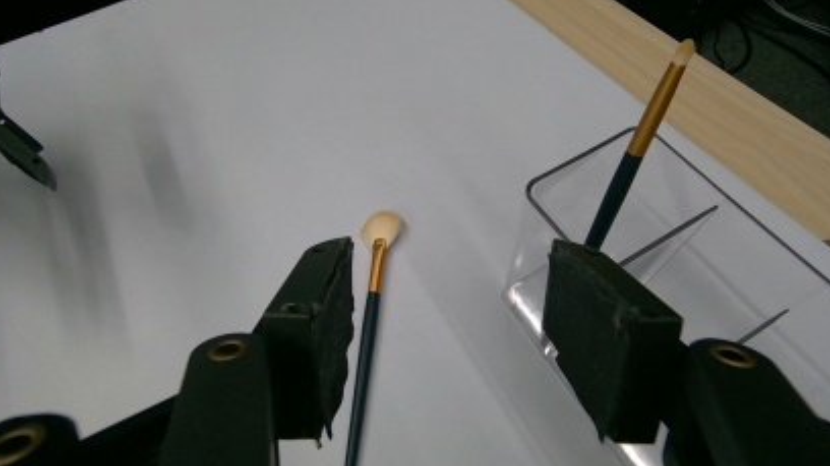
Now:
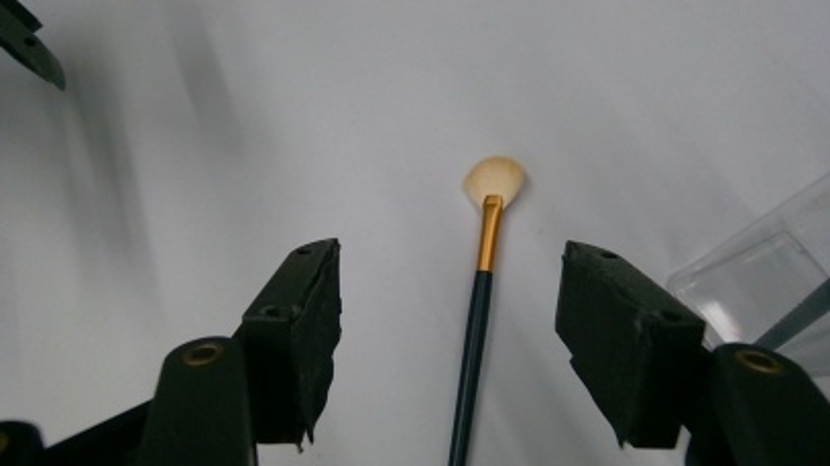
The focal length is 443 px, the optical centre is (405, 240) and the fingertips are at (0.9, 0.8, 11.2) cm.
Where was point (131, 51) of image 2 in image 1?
[104, 153]
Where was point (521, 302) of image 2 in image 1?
[403, 316]
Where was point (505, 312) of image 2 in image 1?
[391, 322]
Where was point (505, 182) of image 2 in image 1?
[387, 228]
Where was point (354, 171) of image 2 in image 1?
[280, 231]
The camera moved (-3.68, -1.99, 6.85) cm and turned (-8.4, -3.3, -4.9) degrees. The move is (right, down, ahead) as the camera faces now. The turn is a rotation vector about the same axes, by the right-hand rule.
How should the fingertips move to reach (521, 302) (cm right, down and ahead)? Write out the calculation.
Match in image 1: (403, 316)
Lens distortion: small
With the camera's turn undone = (403, 316) rotated by (8.4, 3.3, 4.9) degrees = (425, 251)
Disparity in x = 425 − 521 = -96 px
Pixels from centre = 425 − 405 = 20 px
Depth = (focal length × move right − pixels from centre × move ahead) / disparity = (443 × (-3.68) − 20 × 6.85) / (-96) = (-1630.24 − 137) / (-96) = -1767.24 / (-96) = 18.4 cm
Right of the camera = (x − centre x) × depth / focal length = (521 − 405) × 18.4 / 443 = 4.8 cm
Down from the camera = (y − centre y) × depth / focal length = (302 − 240) × 18.4 / 443 = 2.6 cm
From the fingertips = (right, down, depth) − fingertips = (4.8, 2.6, 18.4) − (0.9, 0.8, 11.2) = (3.9, 1.8, 7.2) cm
Between the fingers? no
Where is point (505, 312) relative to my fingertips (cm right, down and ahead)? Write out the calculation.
Match in image 1: (391, 322)
Lens distortion: small
With the camera's turn undone = (391, 322) rotated by (8.4, 3.3, 4.9) degrees = (412, 256)
Disparity in x = 412 − 505 = -93 px
Pixels from centre = 412 − 405 = 7 px
Depth = (focal length × move right − pixels from centre × move ahead) / disparity = (443 × (-3.68) − 7 × 6.85) / (-93) = (-1630.24 − 47.95) / (-93) = -1678.19 / (-93) = 18.0 cm
Right of the camera = (x − centre x) × depth / focal length = (505 − 405) × 18.0 / 443 = 4.1 cm
Down from the camera = (y − centre y) × depth / focal length = (312 − 240) × 18.0 / 443 = 2.9 cm
From the fingertips = (right, down, depth) − fingertips = (4.1, 2.9, 18.0) − (0.9, 0.8, 11.2) = (3.2, 2.1, 6.8) cm
Between the fingers? no
